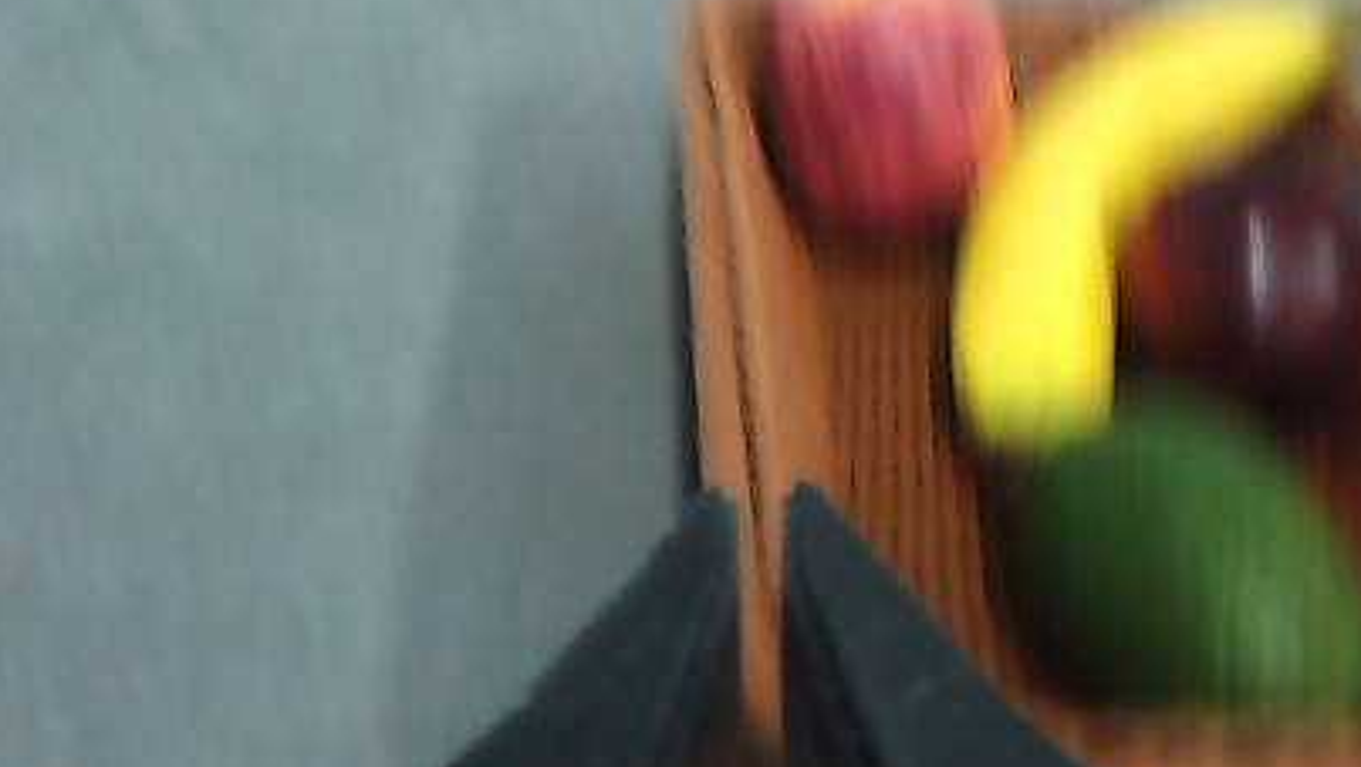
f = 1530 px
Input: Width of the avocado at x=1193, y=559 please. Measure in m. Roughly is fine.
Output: 0.06 m
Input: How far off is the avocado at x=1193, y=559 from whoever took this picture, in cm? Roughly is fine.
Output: 29 cm
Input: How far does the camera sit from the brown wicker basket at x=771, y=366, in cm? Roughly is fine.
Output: 31 cm
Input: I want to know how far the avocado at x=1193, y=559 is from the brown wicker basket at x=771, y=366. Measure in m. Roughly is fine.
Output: 0.09 m
